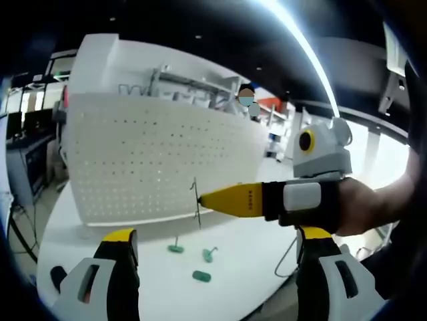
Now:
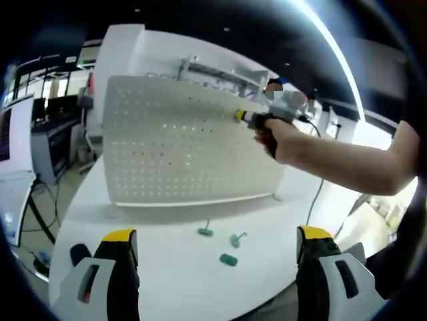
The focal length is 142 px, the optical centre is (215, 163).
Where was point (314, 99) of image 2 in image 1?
[287, 101]
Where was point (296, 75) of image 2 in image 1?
[268, 79]
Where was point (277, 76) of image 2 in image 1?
[249, 81]
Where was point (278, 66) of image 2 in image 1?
[250, 71]
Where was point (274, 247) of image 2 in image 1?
[250, 257]
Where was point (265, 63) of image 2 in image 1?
[236, 69]
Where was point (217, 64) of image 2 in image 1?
[188, 73]
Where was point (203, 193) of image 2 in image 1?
[171, 208]
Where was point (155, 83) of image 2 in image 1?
[112, 99]
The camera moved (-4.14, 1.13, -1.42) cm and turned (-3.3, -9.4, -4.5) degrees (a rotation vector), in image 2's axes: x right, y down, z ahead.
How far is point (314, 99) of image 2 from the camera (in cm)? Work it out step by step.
Match in image 1: (287, 101)
Lens distortion: too large to triangulate
Estimated depth: about 361.8 cm
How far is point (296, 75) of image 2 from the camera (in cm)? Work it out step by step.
Match in image 1: (268, 79)
Lens distortion: too large to triangulate
Estimated depth: about 272.7 cm
